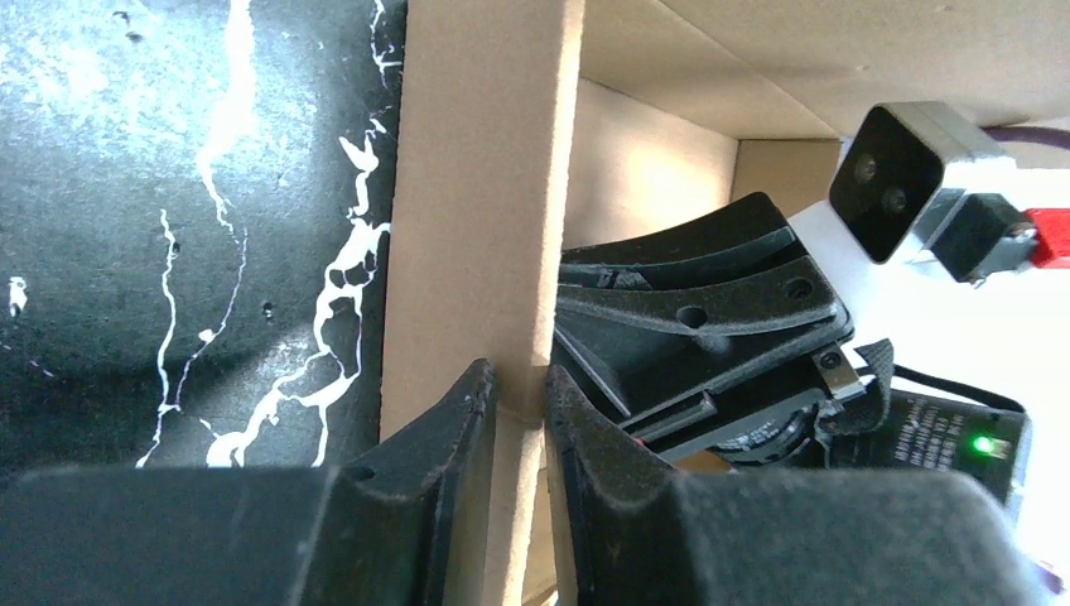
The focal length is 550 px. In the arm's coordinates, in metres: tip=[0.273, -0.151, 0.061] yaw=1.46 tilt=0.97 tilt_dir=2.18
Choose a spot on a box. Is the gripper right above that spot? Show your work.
Box: at (599, 120)
Spot straight below the gripper: (404, 329)
Error right in the picture ≈ 0.105 m
Error up in the picture ≈ 0.068 m
Picture right, in the arm's axes = (cos(yaw), sin(yaw)) = (cos(1.46), sin(1.46)) = (0.111, 0.994)
Picture up, in the arm's axes = (-sin(yaw), cos(yaw)) = (-0.994, 0.111)
Move = error right × picture right + error up × picture up = 0.105 × (0.111, 0.994) + 0.068 × (-0.994, 0.111) = (-0.056, 0.112) m
New position = tip + move = (0.273, -0.151) + (-0.056, 0.112) = (0.217, -0.039) m
Distance to move = √((-0.056)² + 0.112²) = 0.125 m
Lined up (within 0.02 m)? 0.125 ≥ 0.02, so no
